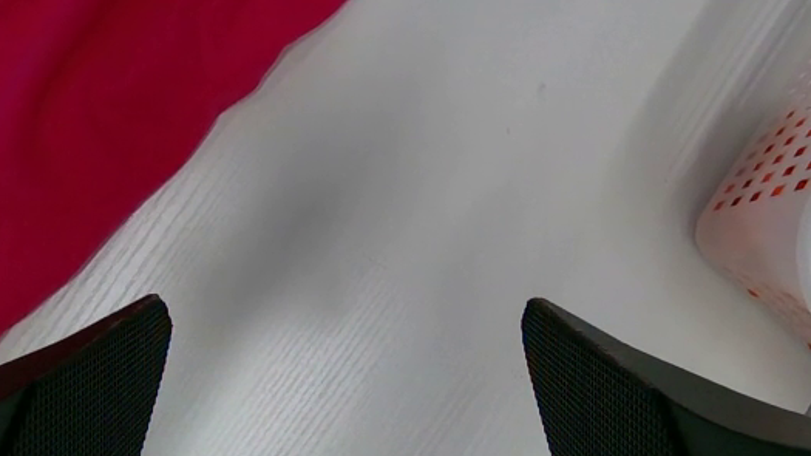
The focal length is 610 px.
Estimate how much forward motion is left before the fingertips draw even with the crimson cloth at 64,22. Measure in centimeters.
Around 14.2 cm to go.

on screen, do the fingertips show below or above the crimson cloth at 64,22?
In the picture, the fingertips are below the crimson cloth at 64,22.

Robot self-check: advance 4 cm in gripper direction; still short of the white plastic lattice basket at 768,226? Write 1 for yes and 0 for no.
1

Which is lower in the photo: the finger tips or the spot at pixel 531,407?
The spot at pixel 531,407 is lower in the photo.

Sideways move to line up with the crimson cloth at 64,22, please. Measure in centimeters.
Looks like 11.6 cm to the left.

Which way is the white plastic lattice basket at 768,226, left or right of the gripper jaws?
Right for the white plastic lattice basket at 768,226.

